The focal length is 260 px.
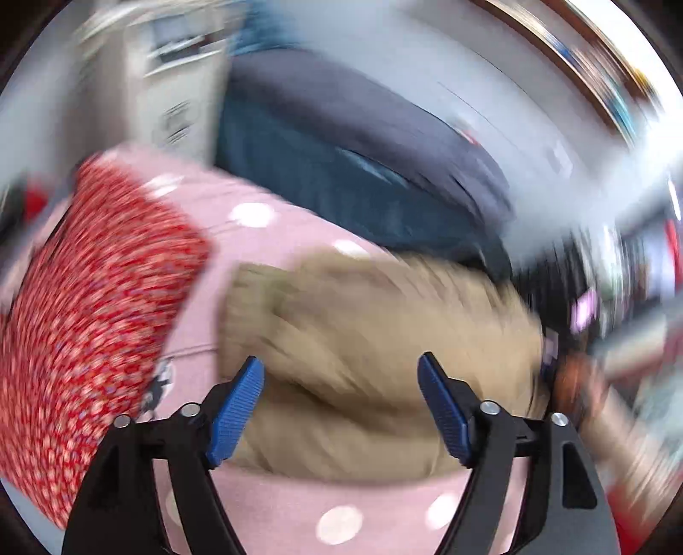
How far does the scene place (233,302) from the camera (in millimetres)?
342

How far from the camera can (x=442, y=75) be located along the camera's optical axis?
1002 mm

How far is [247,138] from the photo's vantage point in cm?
103.3

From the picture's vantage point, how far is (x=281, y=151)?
1015mm

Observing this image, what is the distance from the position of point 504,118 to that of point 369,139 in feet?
2.95

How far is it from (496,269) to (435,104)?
0.97 meters

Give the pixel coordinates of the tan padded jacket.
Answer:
(376, 342)

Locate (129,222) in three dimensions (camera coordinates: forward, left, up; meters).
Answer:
(0.254, 0.276, 0.083)

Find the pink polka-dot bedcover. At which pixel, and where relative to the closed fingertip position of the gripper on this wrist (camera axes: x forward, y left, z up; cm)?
(298, 504), offset (10.3, 5.0, -23.3)

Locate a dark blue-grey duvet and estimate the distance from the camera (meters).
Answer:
[363,162], 0.883 meters

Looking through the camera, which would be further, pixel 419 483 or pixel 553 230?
pixel 553 230

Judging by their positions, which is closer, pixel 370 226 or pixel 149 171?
pixel 149 171

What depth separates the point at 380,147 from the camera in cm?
80.9

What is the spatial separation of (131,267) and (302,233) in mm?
312

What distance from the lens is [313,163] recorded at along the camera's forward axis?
98.9 centimetres

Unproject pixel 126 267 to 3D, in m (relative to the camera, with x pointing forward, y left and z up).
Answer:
(0.241, 0.259, 0.022)

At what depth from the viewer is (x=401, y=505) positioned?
0.892 ft

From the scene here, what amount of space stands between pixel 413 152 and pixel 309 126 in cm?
40.6

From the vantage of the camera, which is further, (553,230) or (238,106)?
(553,230)

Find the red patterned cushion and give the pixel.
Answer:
[93, 308]

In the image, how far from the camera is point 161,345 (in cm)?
26.8
